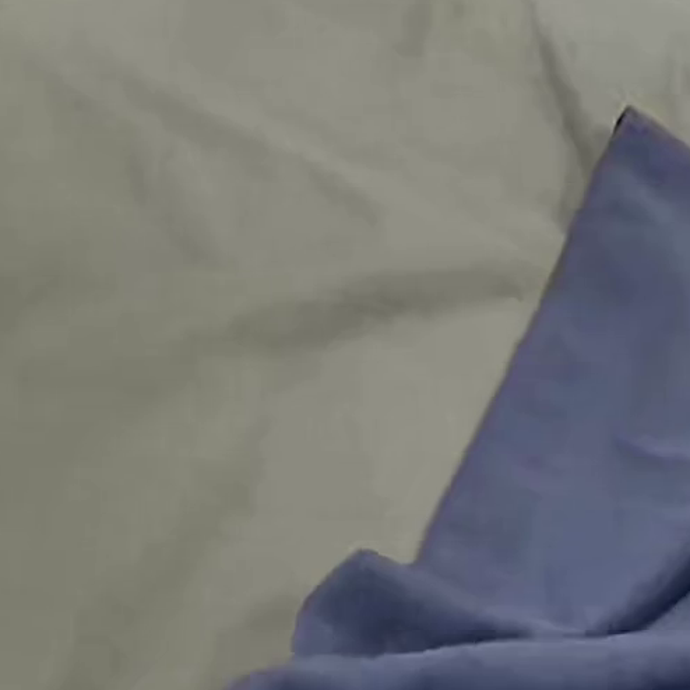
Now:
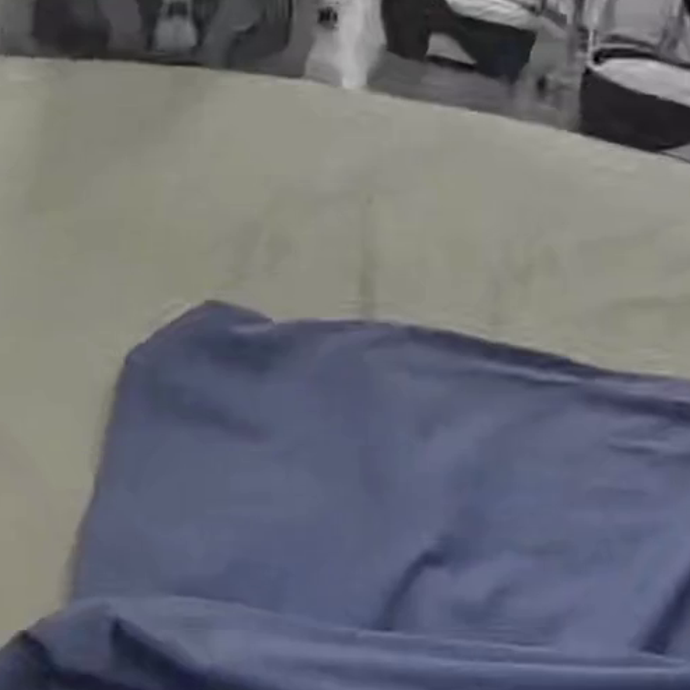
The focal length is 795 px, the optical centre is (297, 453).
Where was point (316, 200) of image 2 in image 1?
out of view
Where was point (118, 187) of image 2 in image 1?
out of view
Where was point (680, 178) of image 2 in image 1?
out of view
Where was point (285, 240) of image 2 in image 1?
[451, 6]
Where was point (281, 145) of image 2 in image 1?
out of view
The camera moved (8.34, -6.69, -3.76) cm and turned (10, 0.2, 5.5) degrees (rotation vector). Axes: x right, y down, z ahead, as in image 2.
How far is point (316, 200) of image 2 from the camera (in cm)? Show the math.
Match in image 1: out of view, so can't triangulate
Estimated depth ≈ 60.8 cm
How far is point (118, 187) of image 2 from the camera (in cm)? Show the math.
Match in image 1: out of view, so can't triangulate
Estimated depth ≈ 58.1 cm
